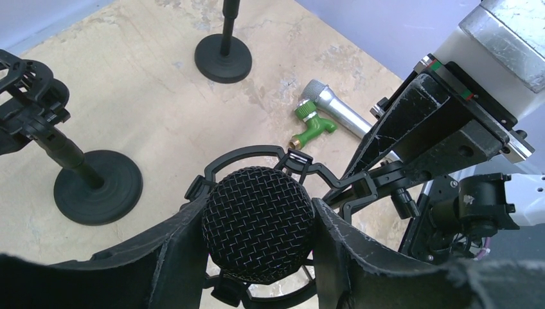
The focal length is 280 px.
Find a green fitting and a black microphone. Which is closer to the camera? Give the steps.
Green fitting: at (319, 125), depth ≈ 51.6 cm
Black microphone: at (258, 215), depth ≈ 12.0 cm
Compare the depths: 12.0 < 51.6
Answer: black microphone
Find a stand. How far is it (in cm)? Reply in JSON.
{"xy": [222, 53], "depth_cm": 51.8}
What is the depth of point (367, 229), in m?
0.490
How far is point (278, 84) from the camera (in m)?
0.555
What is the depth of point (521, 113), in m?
0.147
